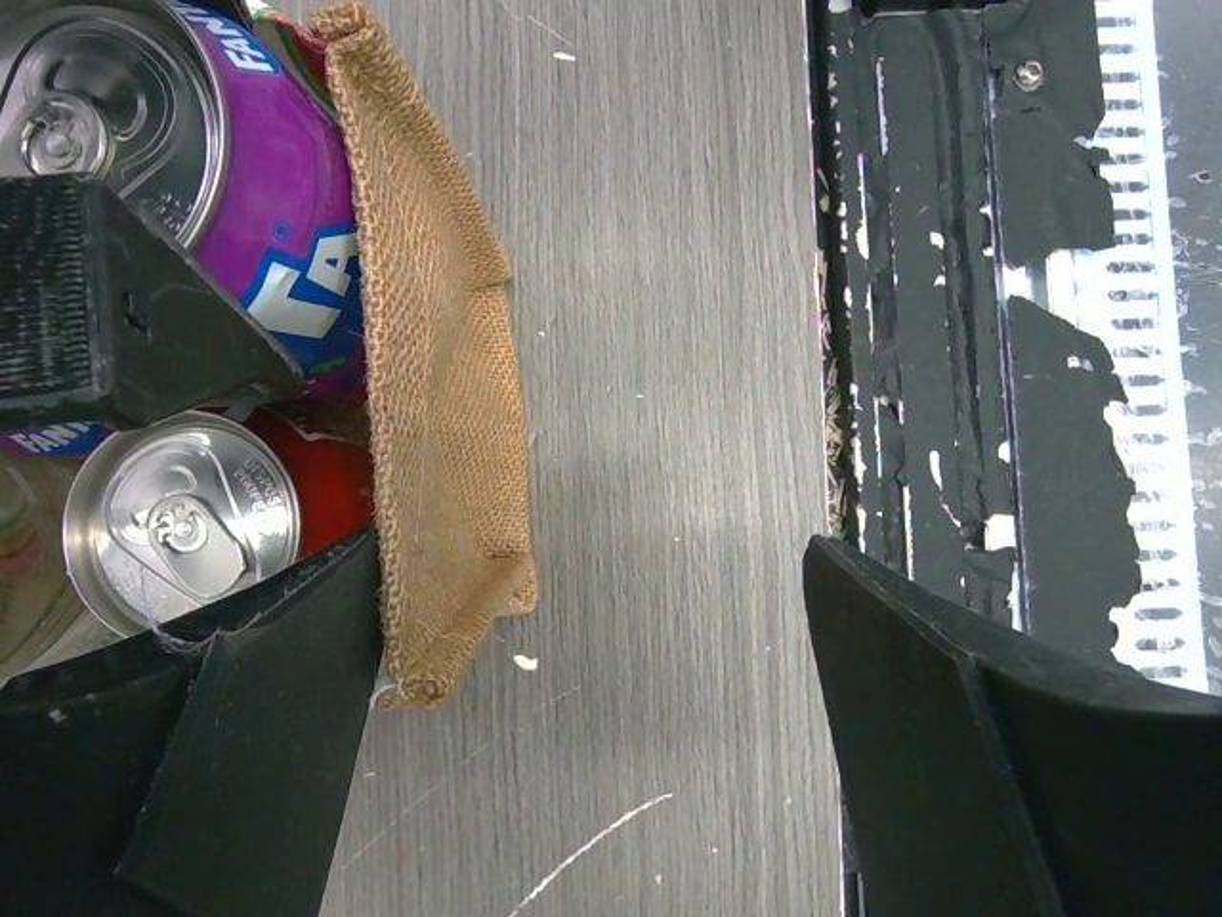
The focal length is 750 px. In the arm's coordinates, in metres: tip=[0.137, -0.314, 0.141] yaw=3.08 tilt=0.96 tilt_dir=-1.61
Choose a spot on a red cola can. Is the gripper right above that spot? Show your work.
Red cola can: at (193, 507)
Spot straight below the gripper: (611, 535)
Offset right in the picture ≈ -0.091 m
Offset up in the picture ≈ 0.006 m
Picture right, in the arm's axes = (cos(yaw), sin(yaw)) = (cos(3.08), sin(3.08)) = (-0.998, 0.062)
Picture up, in the arm's axes = (-sin(yaw), cos(yaw)) = (-0.062, -0.998)
Move = offset right * picture right + offset up * picture up = -0.091 * (-0.998, 0.062) + 0.006 * (-0.062, -0.998) = (0.090, -0.012) m
Goal = tip + move = (0.137, -0.314) + (0.090, -0.012) = (0.227, -0.326) m
Distance to move = sqrt(0.090^2 + (-0.012)^2) = 0.091 m
Lined up (within 0.02 m)? 0.091 >= 0.02, so no
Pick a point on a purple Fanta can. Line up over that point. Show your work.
Purple Fanta can: at (155, 96)
Spot straight below the gripper: (611, 535)
Offset right in the picture ≈ -0.066 m
Offset up in the picture ≈ 0.067 m
Picture right, in the arm's axes = (cos(yaw), sin(yaw)) = (cos(3.08), sin(3.08)) = (-0.998, 0.062)
Picture up, in the arm's axes = (-sin(yaw), cos(yaw)) = (-0.062, -0.998)
Move = offset right * picture right + offset up * picture up = -0.066 * (-0.998, 0.062) + 0.067 * (-0.062, -0.998) = (0.062, -0.071) m
Goal = tip + move = (0.137, -0.314) + (0.062, -0.071) = (0.199, -0.385) m
Distance to move = sqrt(0.062^2 + (-0.071)^2) = 0.094 m
Lined up already (within 0.02 m)? 0.094 >= 0.02, so no
